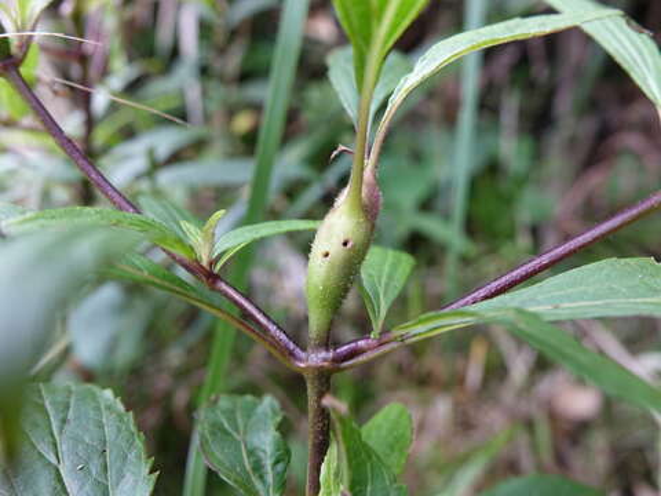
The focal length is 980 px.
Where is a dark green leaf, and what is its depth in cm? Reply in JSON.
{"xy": [383, 281], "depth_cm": 14.6}
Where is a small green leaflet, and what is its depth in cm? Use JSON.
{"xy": [474, 44], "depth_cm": 12.3}
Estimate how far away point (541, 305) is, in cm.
12.2
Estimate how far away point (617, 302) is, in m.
0.122
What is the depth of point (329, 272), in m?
0.127
